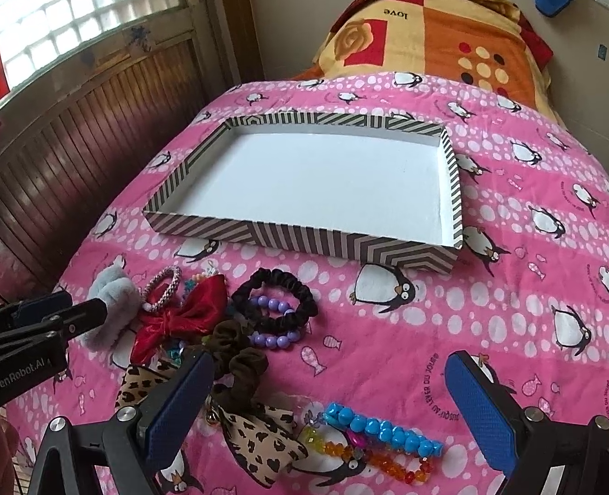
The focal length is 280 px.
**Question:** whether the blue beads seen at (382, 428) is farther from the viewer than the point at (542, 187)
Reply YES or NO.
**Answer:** NO

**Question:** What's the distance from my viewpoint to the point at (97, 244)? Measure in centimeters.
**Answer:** 32.5 cm

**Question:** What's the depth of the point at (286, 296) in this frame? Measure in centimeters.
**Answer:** 23.4 cm

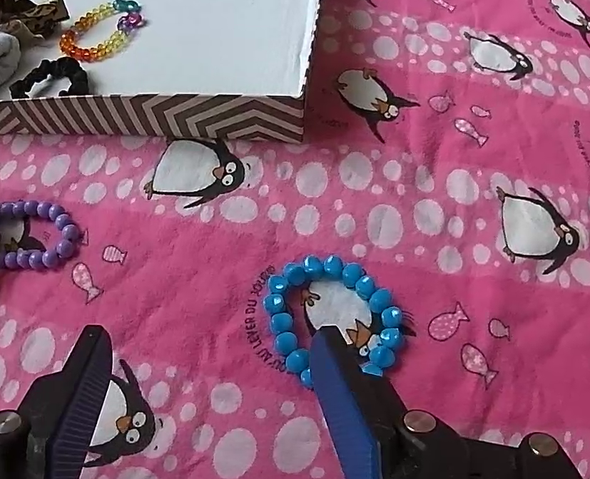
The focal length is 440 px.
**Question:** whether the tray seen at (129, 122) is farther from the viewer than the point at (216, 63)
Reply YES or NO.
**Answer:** NO

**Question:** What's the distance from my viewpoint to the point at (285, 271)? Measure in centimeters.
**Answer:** 19.9 cm

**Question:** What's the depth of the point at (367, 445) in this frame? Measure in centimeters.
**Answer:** 7.8 cm

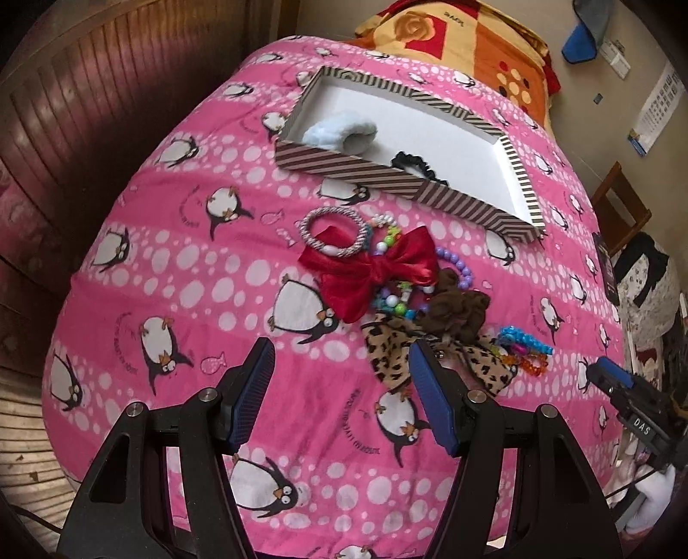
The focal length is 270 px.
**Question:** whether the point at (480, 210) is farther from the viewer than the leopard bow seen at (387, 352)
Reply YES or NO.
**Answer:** YES

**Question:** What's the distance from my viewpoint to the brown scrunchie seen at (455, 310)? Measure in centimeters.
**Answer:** 17.9 cm

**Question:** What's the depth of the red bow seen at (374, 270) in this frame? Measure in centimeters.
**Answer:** 19.6 cm

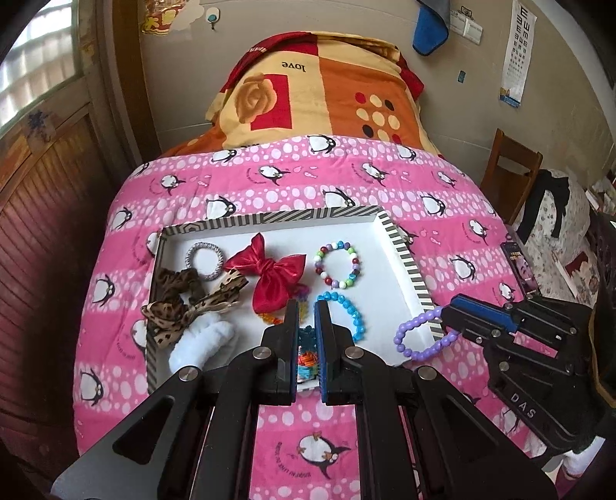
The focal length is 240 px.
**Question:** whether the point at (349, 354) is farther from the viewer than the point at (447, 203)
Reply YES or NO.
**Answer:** NO

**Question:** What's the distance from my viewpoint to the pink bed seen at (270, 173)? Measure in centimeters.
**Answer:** 40.1 cm

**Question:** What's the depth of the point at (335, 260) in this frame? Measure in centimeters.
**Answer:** 32.4 cm

